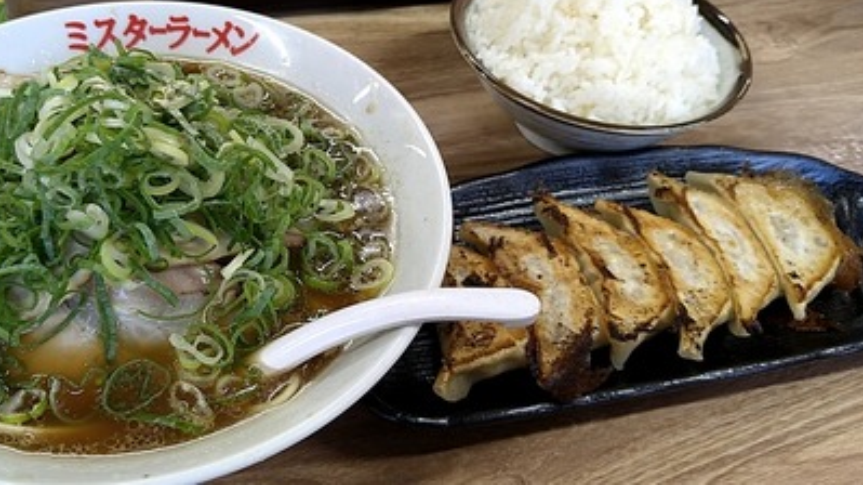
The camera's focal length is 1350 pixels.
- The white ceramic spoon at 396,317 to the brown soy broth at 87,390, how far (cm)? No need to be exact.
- ~10 cm
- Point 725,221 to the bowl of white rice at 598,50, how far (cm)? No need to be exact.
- ~11 cm
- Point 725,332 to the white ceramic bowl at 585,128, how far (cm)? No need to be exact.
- ~10 cm
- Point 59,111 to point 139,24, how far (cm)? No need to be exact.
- ~9 cm
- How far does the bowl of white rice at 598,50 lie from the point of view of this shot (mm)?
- ~602 mm
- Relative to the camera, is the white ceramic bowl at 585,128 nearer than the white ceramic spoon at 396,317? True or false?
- False
